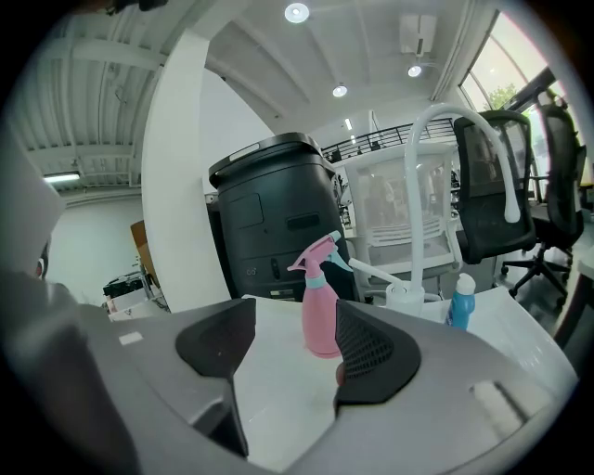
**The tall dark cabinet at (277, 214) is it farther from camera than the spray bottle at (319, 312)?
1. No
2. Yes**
2

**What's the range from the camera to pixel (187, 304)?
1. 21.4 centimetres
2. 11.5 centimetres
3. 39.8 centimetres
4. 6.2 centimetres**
3

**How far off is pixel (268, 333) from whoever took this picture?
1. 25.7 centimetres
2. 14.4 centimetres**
1

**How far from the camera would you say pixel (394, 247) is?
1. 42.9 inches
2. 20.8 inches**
2

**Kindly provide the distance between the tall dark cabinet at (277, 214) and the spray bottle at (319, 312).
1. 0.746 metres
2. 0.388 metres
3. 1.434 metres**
2

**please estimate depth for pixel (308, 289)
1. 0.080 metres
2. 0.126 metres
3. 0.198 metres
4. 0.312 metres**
3

